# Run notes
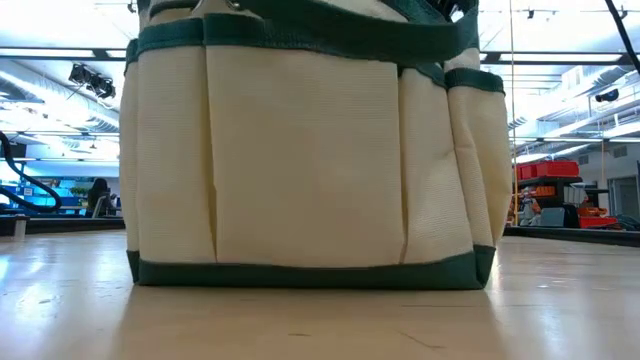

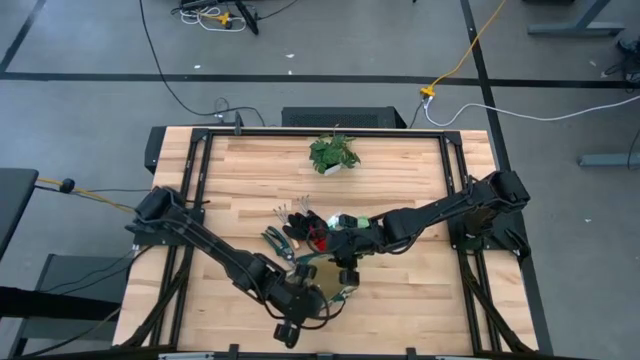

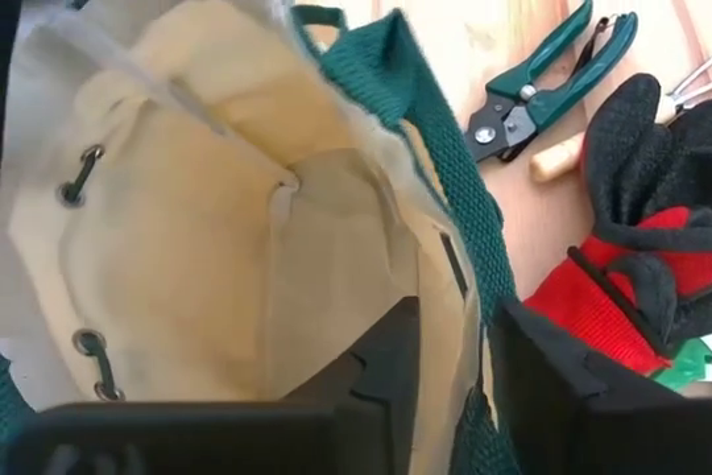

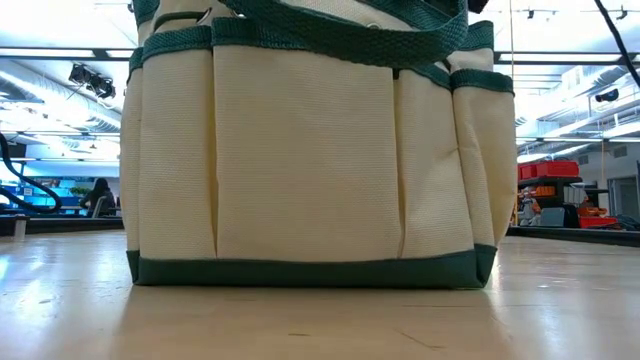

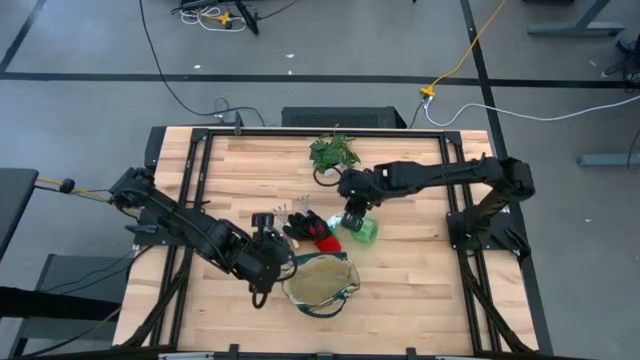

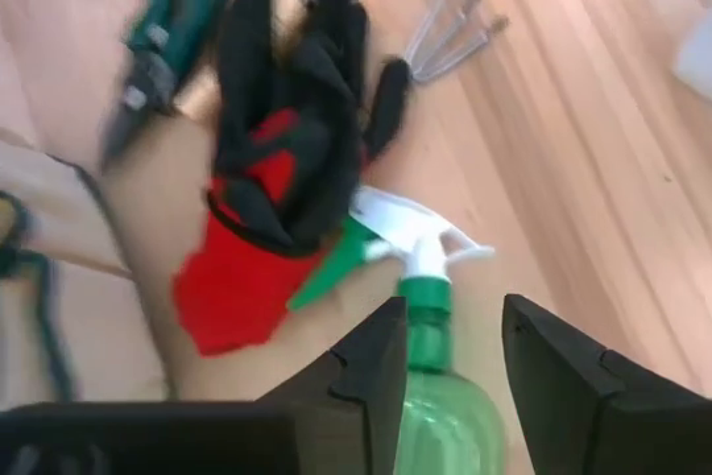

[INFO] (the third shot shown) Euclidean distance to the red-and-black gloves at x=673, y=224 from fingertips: 136 millimeters
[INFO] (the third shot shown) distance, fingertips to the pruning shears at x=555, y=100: 191 millimeters
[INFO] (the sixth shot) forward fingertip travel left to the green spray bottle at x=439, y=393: 50 millimeters
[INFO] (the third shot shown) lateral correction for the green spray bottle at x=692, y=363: right
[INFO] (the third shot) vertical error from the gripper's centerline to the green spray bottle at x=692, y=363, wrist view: down 69 millimeters
